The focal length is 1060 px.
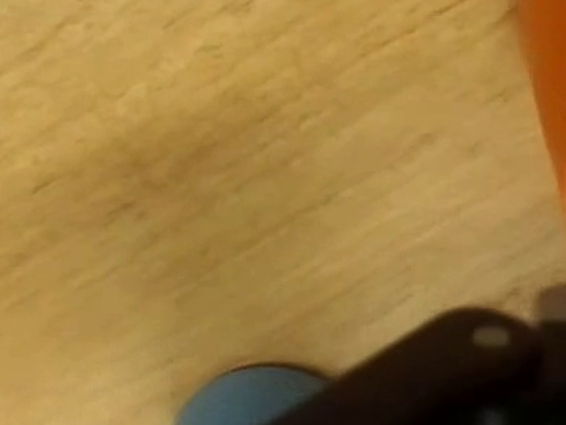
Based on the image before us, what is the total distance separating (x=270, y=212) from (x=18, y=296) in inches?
2.96

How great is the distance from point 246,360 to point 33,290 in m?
0.063

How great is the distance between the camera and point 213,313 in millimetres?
316

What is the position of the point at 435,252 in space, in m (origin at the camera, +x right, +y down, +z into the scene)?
(0.044, 0.012, 0.304)

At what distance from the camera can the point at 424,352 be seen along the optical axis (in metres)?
0.117

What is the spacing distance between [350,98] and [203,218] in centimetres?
5.4

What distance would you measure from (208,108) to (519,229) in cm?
9.4

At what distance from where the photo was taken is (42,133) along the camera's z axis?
0.962 ft

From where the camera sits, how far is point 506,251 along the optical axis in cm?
30.2

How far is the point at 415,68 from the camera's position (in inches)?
10.99

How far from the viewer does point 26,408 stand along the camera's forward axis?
333 mm

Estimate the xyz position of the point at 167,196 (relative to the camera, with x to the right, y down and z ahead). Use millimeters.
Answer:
(-31, -5, 300)

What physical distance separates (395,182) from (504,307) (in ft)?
0.174

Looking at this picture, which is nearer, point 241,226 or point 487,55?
point 487,55

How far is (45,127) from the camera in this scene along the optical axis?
292 mm

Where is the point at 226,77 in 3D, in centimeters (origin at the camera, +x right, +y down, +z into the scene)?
(-1.4, -3.6, 28.4)

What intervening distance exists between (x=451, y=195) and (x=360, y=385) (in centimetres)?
18.8

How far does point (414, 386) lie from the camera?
0.111 metres

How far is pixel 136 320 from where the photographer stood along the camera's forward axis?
0.318m
